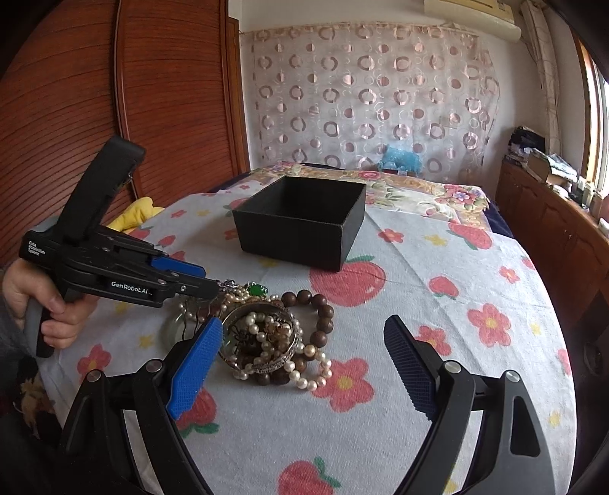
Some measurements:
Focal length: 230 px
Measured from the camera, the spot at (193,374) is 0.07 meters away.
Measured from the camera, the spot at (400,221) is 0.33 meters away.
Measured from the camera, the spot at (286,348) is 0.15 meters away.
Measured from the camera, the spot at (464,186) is 1.12 meters away.
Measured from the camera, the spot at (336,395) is 0.14 meters away.
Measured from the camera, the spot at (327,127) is 1.88 meters away.
